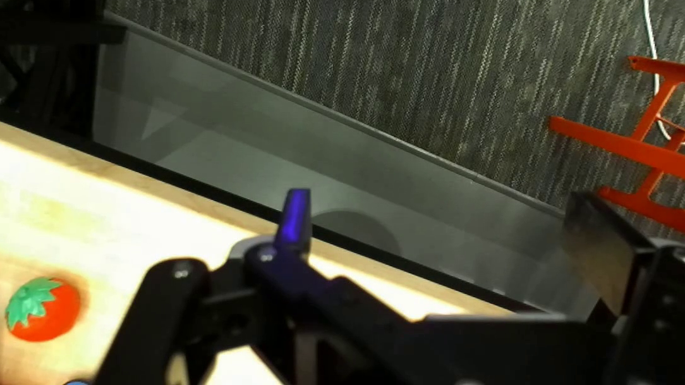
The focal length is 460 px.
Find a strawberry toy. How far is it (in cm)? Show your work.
Location: (43, 310)
Edge pixels: (42, 277), (42, 341)
Apparent size = 341 - 277 = 64 px
Real size ≈ 4.9 cm
Depth = focal length × real size / apparent size = 460 × 4.9 / 64 = 35.2 cm
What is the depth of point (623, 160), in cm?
141.2
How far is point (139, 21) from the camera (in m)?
1.283
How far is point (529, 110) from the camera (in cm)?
136.6
